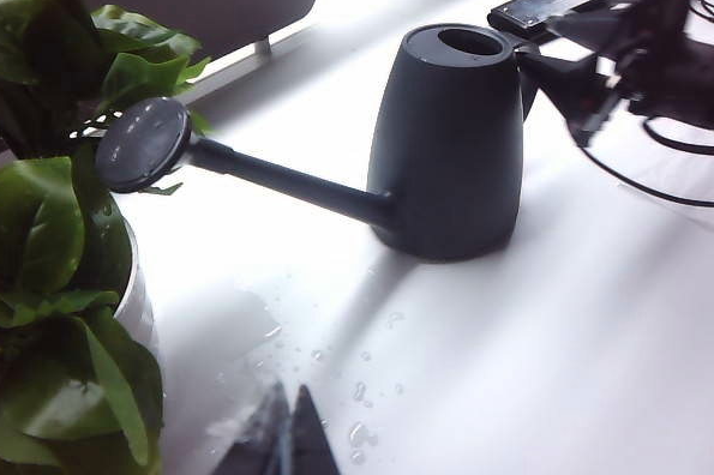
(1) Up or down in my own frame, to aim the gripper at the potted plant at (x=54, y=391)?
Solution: down
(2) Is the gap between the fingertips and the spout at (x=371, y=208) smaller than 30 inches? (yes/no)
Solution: yes
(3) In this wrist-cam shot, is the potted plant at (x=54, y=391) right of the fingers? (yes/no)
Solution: no
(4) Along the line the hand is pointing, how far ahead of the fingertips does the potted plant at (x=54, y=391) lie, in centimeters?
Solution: 6.1 centimeters
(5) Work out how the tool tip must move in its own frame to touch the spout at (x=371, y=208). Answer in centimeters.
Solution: right by 3.1 centimeters, then down by 14.5 centimeters, then forward by 30.8 centimeters
